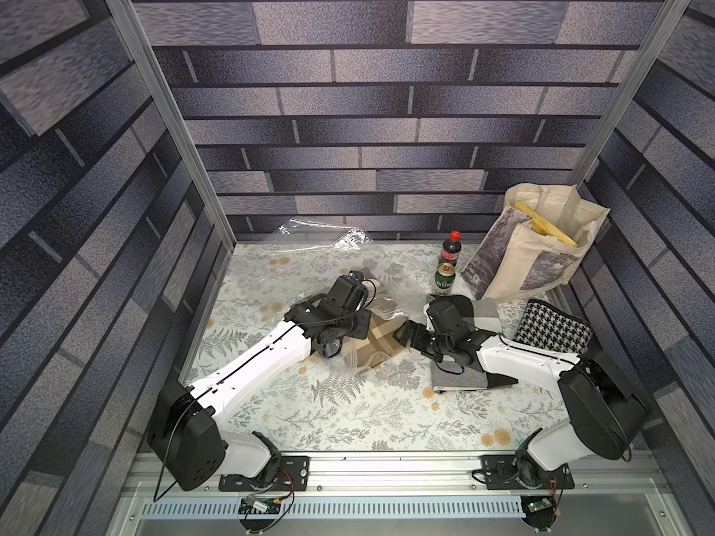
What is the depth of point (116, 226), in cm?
70.6
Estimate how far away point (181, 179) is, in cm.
96.7
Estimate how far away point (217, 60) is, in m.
0.80
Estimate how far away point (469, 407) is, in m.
0.85
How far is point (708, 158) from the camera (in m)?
0.64
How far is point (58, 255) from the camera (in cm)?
57.1
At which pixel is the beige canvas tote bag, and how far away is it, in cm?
(544, 231), 92.0 cm
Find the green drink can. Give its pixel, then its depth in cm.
(445, 276), 99.2 cm
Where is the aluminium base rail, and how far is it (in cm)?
(621, 496), 76.3 cm
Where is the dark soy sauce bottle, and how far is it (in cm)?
(451, 251), 107.0 cm
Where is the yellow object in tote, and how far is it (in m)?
(536, 223), 0.933 m
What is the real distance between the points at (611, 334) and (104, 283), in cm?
126.0
